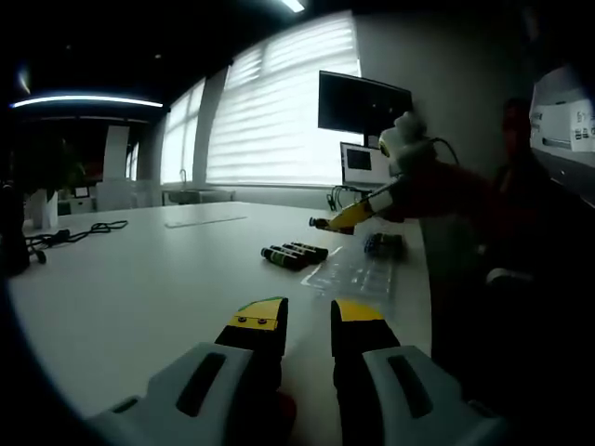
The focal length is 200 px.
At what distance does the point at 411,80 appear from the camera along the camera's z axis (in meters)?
1.08

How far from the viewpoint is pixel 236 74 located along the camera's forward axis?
216.2cm

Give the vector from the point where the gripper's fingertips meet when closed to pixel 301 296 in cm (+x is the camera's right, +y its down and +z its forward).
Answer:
(0.0, 3.4, 9.4)

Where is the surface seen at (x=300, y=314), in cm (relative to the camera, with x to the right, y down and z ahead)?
(-0.3, 9.0, 18.0)

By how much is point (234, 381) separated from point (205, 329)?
0.12m

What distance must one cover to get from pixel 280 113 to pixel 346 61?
871 mm

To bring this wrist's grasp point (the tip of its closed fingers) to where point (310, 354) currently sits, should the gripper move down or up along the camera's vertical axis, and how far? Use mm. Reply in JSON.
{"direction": "down", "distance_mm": 45}

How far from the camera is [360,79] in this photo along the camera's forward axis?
1.05 metres

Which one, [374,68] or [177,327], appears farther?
[374,68]

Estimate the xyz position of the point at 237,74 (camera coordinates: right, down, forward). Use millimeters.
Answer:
(-975, -2183, 2149)

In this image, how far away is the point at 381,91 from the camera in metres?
1.08

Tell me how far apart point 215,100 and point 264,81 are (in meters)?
1.12

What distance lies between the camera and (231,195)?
225.2cm

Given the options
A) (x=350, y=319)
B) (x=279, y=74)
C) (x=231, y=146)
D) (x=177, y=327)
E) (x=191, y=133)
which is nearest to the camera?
(x=350, y=319)

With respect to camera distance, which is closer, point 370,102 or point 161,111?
point 370,102

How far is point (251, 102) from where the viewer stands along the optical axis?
200.2cm

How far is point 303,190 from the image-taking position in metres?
1.71

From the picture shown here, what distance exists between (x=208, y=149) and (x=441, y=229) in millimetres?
2986

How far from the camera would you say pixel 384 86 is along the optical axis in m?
1.07

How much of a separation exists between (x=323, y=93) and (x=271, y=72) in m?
1.31

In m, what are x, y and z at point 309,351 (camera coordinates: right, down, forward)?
(0.004, 0.095, 0.125)

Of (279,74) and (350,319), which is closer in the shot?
(350,319)

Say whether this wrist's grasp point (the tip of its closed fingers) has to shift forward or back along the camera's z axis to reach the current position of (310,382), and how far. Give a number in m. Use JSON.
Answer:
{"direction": "back", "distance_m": 0.031}

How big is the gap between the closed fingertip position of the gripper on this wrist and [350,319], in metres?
0.04

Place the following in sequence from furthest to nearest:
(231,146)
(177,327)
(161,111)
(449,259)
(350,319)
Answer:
(161,111), (231,146), (449,259), (177,327), (350,319)

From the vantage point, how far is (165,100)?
3528 mm

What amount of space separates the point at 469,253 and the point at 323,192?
124.6 centimetres
